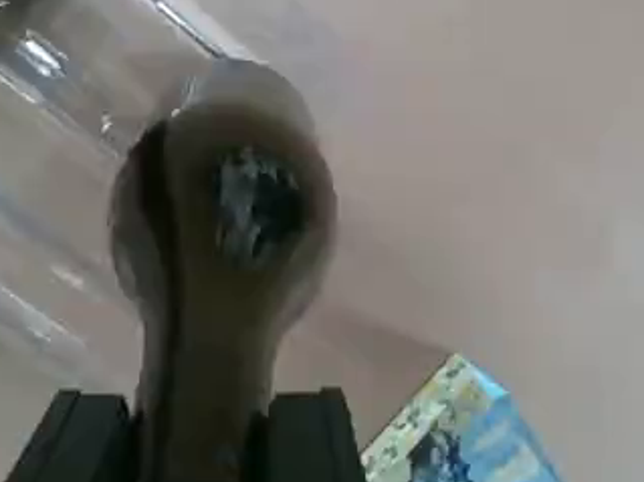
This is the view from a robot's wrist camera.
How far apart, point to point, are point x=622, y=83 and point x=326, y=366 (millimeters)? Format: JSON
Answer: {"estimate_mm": 295}
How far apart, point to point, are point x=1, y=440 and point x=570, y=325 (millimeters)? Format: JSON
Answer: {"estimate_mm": 441}
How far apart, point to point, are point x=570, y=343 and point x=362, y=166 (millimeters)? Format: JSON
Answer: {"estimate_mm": 223}
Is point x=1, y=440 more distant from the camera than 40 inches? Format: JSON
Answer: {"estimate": false}
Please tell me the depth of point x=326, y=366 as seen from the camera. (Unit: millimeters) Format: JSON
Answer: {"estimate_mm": 600}
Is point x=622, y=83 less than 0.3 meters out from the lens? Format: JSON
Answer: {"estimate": false}
